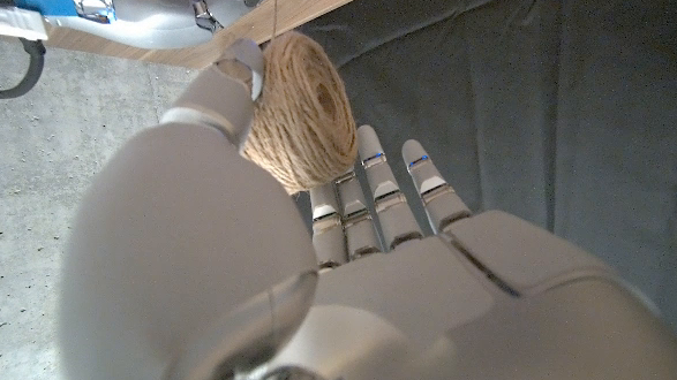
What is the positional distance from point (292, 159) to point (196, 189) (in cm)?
6.6

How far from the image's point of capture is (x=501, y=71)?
1.227 ft

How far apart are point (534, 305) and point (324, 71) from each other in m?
0.108

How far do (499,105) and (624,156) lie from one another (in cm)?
14.6

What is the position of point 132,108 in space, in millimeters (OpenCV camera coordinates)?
(-531, -191, 647)

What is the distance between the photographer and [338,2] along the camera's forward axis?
48.9 cm

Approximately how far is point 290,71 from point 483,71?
379 mm

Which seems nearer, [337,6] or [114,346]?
[114,346]

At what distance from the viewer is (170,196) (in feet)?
0.157

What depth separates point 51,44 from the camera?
515mm

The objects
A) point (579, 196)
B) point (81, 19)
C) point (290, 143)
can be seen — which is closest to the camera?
point (290, 143)

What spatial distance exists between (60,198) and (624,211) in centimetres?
98.7

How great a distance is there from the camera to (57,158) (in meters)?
0.541

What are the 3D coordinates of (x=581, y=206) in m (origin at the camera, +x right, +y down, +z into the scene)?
(0.322, 0.021, 0.349)

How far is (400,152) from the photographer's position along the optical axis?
491mm

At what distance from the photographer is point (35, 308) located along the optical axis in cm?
51.6

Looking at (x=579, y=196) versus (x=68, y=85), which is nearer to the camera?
(x=579, y=196)

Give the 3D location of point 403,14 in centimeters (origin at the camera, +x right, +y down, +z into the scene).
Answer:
(10.8, -27.1, 44.0)

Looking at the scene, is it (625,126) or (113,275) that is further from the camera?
(625,126)

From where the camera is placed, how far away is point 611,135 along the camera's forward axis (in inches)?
12.65

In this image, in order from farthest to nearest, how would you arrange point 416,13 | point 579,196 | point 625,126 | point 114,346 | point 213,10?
point 416,13 > point 579,196 > point 625,126 > point 213,10 > point 114,346

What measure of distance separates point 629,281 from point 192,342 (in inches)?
19.67

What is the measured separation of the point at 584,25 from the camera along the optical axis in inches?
12.54
